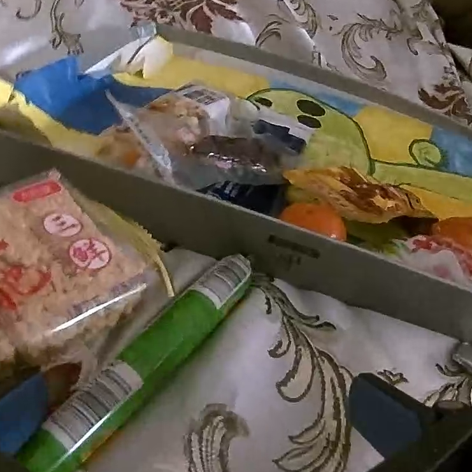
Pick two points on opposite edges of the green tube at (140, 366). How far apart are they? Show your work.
Physical size ≈ 1.9 cm
Edge pixels: (122, 348), (161, 387)
Size in the image = sqrt((161 - 122)^2 + (387 - 348)^2) = 55 px
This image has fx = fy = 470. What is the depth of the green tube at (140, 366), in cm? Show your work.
Depth = focal length * physical size / size in the image = 470 * 1.9 / 55 = 16.2 cm
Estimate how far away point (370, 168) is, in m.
0.33
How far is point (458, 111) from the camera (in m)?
0.44
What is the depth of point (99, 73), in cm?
32.4
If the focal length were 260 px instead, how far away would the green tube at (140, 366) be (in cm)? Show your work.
Depth = focal length * physical size / size in the image = 260 * 1.9 / 55 = 9.0 cm
